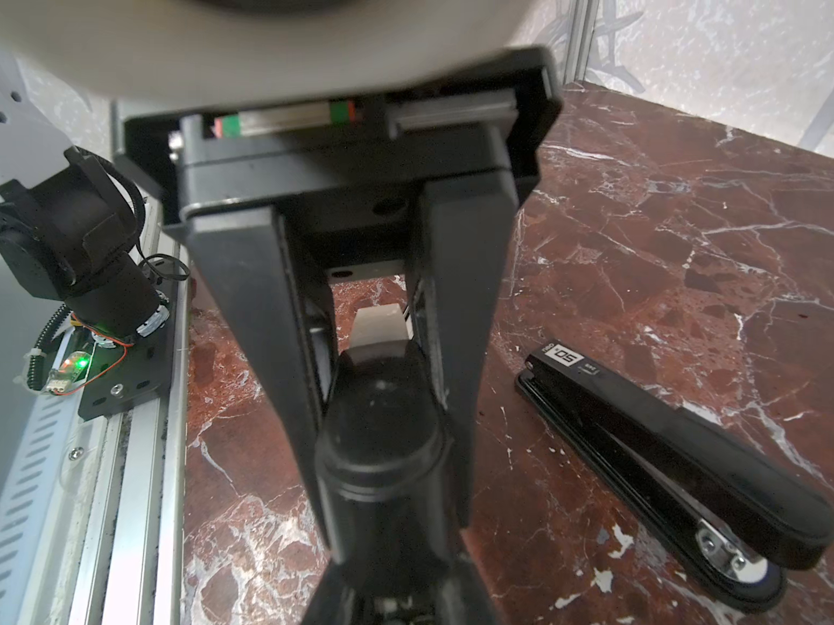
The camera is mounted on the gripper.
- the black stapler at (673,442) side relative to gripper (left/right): right
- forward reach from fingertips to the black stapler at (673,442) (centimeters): 7
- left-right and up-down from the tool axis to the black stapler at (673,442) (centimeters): right: 14 / down: 4
